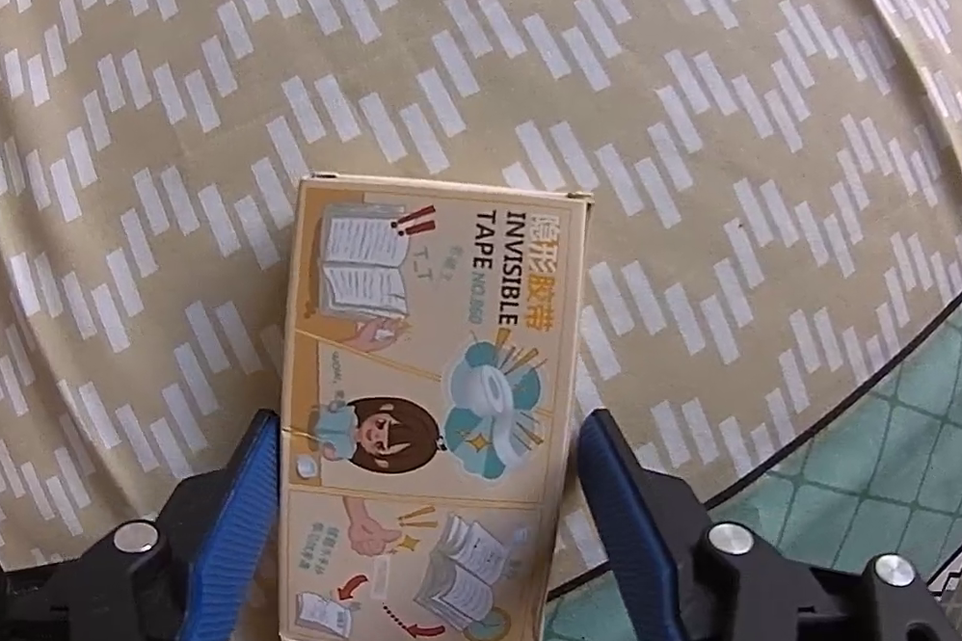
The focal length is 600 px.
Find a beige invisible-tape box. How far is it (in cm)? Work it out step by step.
Location: (434, 304)
Endpoints: (282, 422), (570, 444)
Apparent span = sqrt((570 - 282)^2 + (444 - 422)^2) = 289 px
True span: about 5.6 cm
Depth = focal length * true span / apparent span = 600 * 5.6 / 289 = 11.6 cm
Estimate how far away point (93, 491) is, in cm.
12.5
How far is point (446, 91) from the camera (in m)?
0.126
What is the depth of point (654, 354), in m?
0.124
